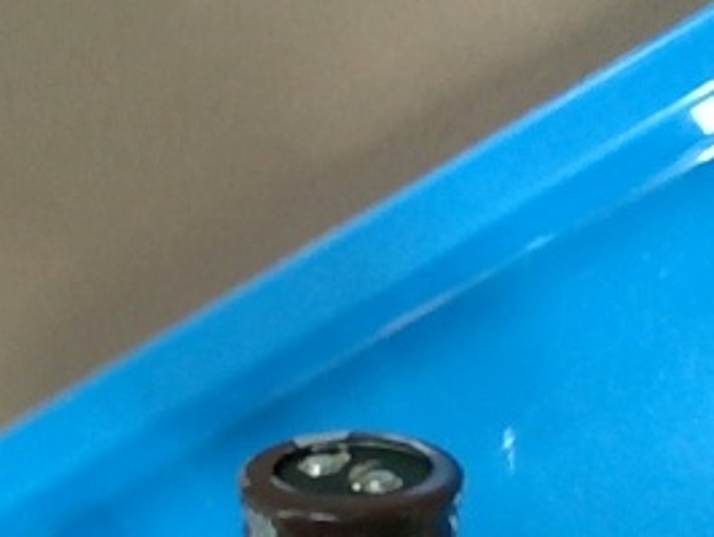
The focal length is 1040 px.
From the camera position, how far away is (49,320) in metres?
0.250

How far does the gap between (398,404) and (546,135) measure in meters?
0.073

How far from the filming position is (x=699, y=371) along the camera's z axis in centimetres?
21.9

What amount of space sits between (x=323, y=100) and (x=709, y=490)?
0.393 feet

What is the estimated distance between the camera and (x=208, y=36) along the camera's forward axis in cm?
23.4

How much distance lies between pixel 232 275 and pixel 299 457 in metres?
0.099

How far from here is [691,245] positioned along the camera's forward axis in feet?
0.710

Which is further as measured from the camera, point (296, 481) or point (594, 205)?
point (594, 205)

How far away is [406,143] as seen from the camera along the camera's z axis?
228 millimetres

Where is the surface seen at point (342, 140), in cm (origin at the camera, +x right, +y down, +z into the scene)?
(-0.3, -2.8, 23.1)

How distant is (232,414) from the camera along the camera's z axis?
23.3 centimetres

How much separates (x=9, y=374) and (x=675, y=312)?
0.155 meters

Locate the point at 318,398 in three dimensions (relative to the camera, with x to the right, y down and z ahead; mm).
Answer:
(-9, 29, 236)

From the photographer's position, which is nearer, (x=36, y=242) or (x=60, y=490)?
(x=60, y=490)

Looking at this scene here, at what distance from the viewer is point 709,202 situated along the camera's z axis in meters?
0.215

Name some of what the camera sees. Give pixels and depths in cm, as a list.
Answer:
- blue tray (132, 425): 21.3 cm

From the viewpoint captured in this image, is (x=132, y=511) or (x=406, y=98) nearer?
(x=406, y=98)

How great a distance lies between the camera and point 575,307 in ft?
0.730
